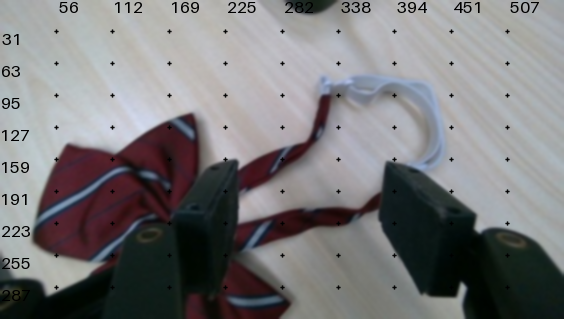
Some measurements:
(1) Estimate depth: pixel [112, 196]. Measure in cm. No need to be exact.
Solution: 16cm
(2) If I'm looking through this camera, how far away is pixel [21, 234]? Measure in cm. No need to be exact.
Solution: 17cm
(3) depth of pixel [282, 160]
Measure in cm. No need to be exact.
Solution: 17cm
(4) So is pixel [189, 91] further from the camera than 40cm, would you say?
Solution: No
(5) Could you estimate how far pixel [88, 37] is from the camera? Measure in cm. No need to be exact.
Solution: 19cm
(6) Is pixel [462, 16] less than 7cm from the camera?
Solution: No
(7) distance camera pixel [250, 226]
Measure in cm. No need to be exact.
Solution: 16cm
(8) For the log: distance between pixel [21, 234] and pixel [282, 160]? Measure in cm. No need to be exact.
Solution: 16cm
